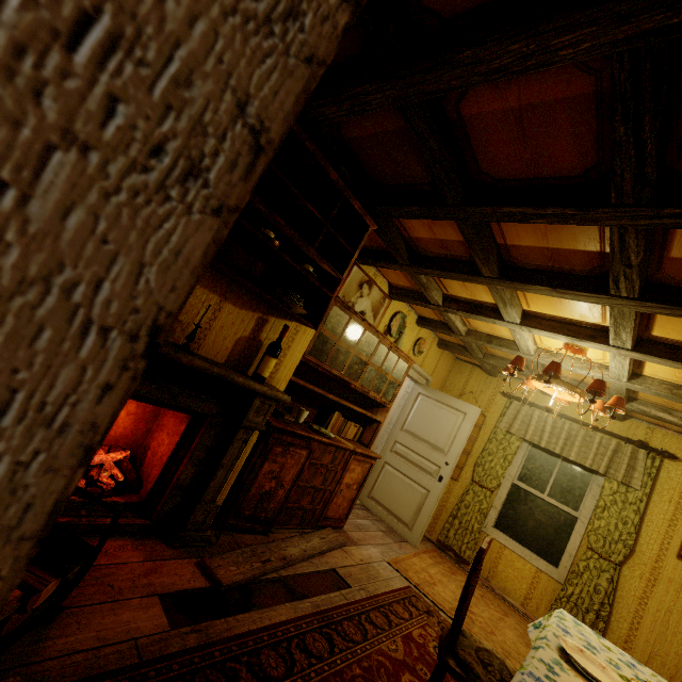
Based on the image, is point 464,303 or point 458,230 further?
point 464,303

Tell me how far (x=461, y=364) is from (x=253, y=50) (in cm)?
629

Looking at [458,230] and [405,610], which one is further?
[405,610]

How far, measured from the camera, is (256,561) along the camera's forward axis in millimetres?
2551

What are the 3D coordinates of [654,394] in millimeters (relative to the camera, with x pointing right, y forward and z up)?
(2986, 3244, -512)

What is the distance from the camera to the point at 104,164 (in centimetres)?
28

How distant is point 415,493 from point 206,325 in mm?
4000

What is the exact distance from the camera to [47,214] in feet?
0.87

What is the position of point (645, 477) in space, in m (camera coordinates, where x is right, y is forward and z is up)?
(3.68, 4.13, -1.66)

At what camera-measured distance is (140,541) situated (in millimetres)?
2205

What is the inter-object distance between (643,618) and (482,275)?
4.36 m

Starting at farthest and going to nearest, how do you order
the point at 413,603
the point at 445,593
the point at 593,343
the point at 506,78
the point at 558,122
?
1. the point at 445,593
2. the point at 413,603
3. the point at 593,343
4. the point at 558,122
5. the point at 506,78

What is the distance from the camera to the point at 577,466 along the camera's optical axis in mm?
4727

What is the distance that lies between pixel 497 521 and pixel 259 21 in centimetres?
601

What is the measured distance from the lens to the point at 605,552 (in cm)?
411

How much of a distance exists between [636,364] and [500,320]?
1241 mm

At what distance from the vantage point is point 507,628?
3.71 m

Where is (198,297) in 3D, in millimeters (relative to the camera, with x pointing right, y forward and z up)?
(-907, 2174, 275)

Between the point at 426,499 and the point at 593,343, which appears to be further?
the point at 426,499

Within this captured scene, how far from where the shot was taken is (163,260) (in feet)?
1.09

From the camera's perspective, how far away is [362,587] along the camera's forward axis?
3.04 metres

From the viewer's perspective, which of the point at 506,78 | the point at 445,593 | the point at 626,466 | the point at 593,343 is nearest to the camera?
the point at 506,78

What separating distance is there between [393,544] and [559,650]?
3.08m
